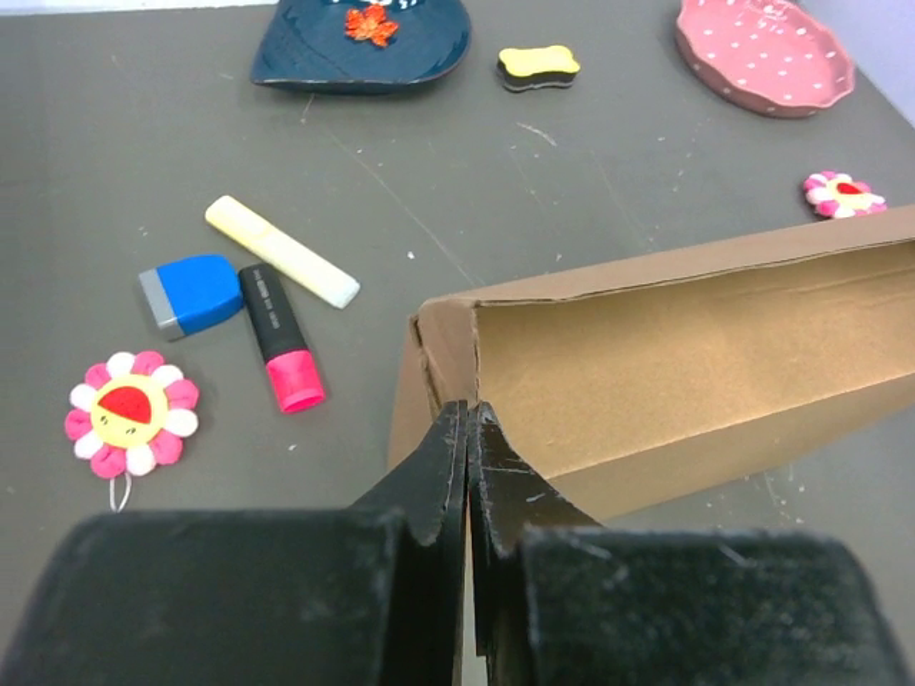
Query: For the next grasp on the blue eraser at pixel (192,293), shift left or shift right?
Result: left
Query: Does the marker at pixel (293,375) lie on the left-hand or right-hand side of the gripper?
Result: left
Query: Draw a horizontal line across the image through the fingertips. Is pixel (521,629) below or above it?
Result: below
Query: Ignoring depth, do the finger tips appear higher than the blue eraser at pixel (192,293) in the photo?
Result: no
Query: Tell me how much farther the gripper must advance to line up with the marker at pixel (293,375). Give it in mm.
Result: 117 mm
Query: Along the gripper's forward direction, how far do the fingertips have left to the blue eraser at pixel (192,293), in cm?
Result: 15.9 cm
